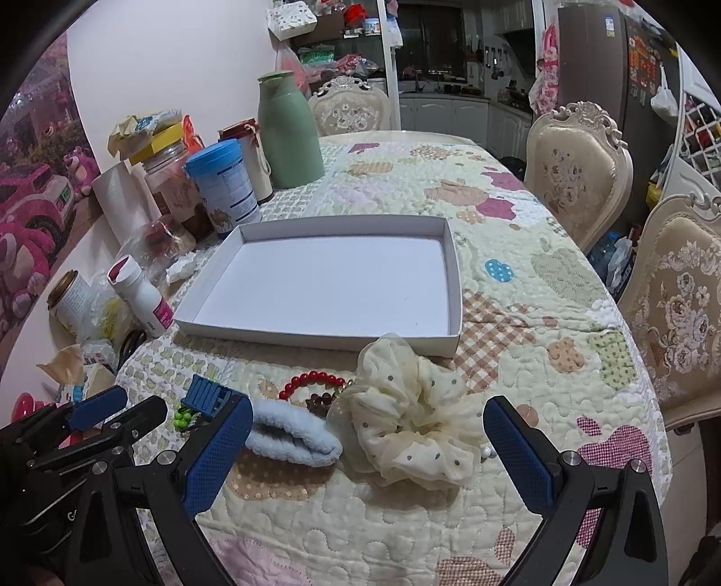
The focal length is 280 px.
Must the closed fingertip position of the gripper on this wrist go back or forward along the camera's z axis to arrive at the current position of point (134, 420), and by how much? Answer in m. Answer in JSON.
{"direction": "back", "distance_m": 0.020}

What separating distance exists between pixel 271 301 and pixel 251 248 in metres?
0.146

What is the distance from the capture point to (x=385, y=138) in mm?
792

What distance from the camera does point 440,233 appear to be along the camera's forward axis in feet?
1.231

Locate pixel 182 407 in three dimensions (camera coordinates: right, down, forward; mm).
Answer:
(-190, 92, 238)

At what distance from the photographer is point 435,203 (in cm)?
45.3

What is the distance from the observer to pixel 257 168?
47.0cm

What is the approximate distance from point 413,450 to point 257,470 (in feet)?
0.461

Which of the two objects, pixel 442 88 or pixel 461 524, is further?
pixel 442 88

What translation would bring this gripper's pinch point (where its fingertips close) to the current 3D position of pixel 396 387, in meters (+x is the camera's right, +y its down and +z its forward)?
(0.023, 0.011, 0.061)

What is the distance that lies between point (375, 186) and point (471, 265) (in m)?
0.291

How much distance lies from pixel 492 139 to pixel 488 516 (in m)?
3.582

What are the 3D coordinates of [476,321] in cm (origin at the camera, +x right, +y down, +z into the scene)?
(12.3, 0.1, 28.3)

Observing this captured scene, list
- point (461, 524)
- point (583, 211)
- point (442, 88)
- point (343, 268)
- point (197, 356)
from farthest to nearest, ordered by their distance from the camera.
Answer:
point (442, 88) → point (583, 211) → point (343, 268) → point (197, 356) → point (461, 524)

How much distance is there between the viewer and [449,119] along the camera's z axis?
2547 millimetres

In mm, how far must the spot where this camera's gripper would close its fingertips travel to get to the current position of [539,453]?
83

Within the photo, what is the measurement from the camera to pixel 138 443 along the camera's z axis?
0.726 feet

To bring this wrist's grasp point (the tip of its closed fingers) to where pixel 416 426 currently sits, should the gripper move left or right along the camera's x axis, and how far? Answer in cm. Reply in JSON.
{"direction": "right", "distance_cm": 3.8}

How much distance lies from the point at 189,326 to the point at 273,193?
404mm

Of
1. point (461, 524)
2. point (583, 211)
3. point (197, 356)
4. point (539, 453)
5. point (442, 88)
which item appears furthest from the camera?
point (442, 88)

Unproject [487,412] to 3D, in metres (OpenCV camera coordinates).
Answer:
(0.054, 0.040, 0.107)

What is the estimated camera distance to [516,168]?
1887mm

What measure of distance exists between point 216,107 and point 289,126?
469 mm

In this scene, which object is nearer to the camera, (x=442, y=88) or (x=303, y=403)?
(x=303, y=403)

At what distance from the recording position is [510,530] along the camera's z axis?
0.489 ft

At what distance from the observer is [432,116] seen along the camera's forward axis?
8.376ft
